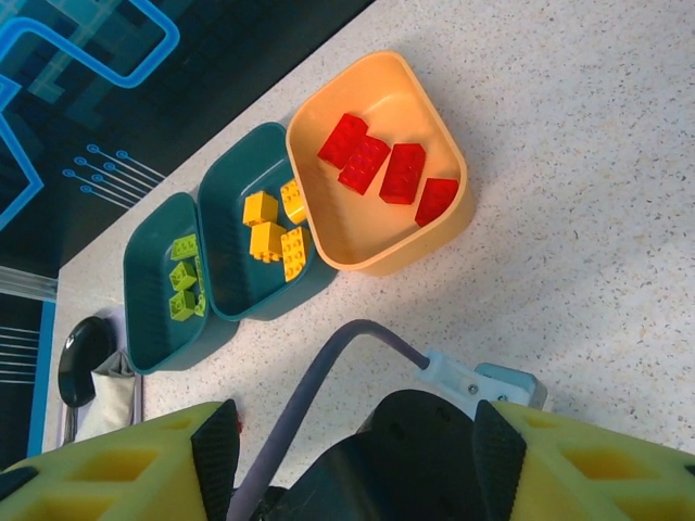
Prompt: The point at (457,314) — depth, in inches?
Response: The camera is 16 inches from the point at (457,314).

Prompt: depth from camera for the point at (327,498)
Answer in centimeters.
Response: 13 centimeters from the camera.

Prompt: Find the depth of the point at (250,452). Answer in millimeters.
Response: Estimated at 486 millimeters.

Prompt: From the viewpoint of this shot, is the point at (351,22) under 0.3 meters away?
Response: no

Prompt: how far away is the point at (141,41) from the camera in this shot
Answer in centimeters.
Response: Estimated at 57 centimeters.

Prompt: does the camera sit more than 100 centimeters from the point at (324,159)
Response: no

